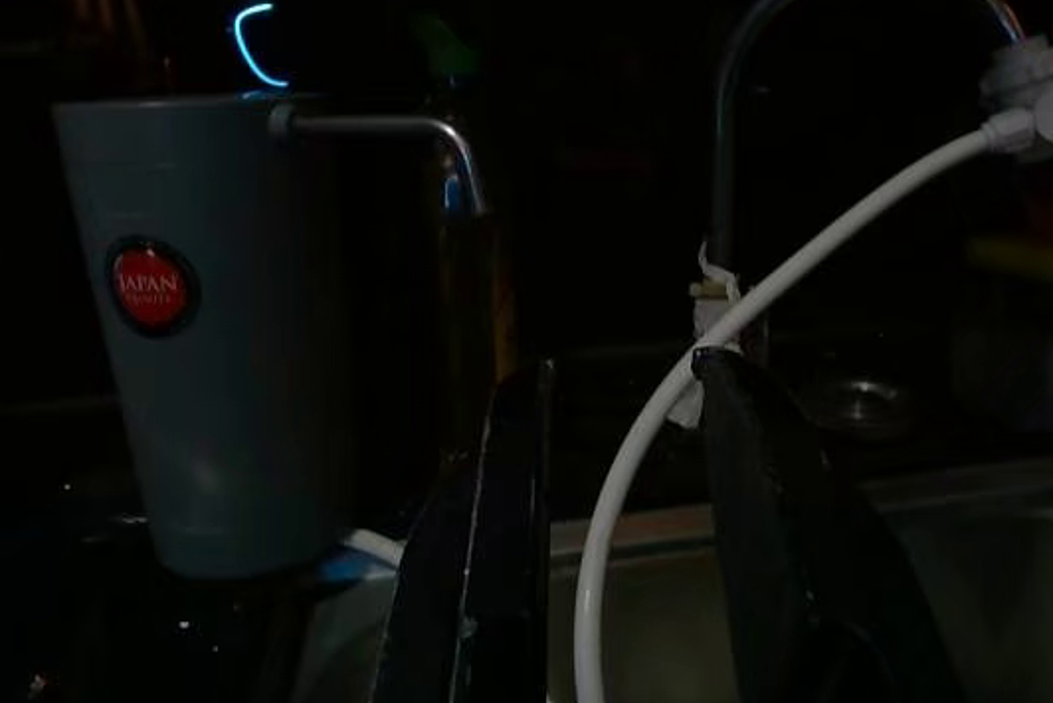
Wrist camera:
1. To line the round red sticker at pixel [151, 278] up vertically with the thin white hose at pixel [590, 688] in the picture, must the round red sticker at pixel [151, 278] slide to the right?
Yes
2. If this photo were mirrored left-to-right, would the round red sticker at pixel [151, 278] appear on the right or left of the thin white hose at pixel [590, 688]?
Right
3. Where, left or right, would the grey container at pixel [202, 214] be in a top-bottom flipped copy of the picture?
Left
